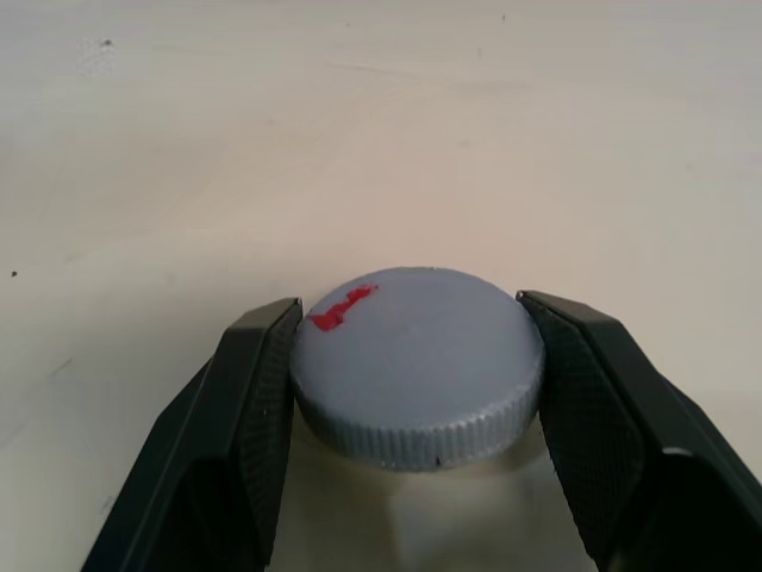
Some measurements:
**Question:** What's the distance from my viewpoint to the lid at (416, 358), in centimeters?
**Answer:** 8.0

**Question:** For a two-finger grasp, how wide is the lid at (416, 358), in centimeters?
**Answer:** 4.4

